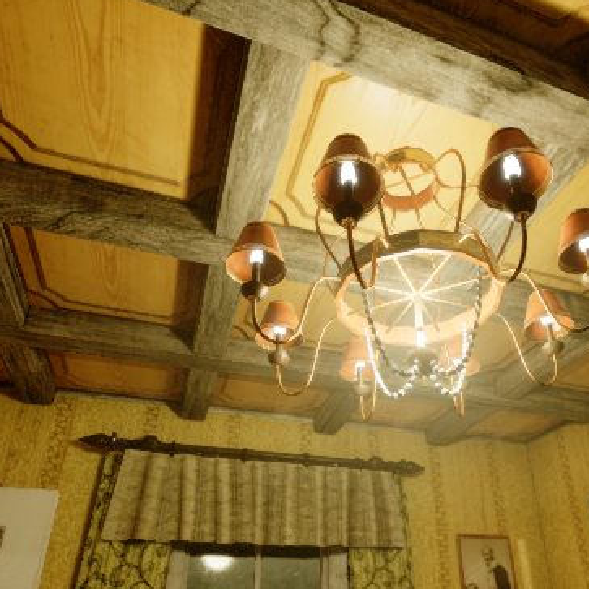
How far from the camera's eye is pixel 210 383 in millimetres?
2825

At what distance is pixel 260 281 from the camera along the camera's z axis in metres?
1.45

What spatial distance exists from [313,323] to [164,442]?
131 cm

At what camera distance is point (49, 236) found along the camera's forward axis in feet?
6.90

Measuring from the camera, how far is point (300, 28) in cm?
129

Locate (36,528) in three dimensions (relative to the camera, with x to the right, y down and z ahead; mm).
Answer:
(-967, 896, 1985)

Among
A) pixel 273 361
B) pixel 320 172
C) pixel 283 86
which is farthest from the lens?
pixel 273 361

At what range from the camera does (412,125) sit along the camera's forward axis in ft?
5.29

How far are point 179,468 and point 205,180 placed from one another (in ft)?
5.72

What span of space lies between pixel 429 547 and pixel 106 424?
2157 millimetres

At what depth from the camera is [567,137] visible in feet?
4.76

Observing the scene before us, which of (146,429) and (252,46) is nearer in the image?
(252,46)

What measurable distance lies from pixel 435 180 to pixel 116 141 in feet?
3.20

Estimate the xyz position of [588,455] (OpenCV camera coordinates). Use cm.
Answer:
(197, 107, 313)

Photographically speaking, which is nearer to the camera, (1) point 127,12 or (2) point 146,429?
(1) point 127,12

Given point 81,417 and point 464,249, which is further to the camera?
point 81,417

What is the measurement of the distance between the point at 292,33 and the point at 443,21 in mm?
358

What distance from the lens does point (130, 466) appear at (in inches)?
112

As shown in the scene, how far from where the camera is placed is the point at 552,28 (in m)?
1.36

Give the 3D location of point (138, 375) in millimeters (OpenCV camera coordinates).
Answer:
(-857, 480, 3023)

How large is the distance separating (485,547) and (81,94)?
332cm

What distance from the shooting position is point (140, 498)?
8.97 feet

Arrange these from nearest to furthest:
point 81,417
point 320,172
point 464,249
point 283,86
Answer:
1. point 320,172
2. point 464,249
3. point 283,86
4. point 81,417
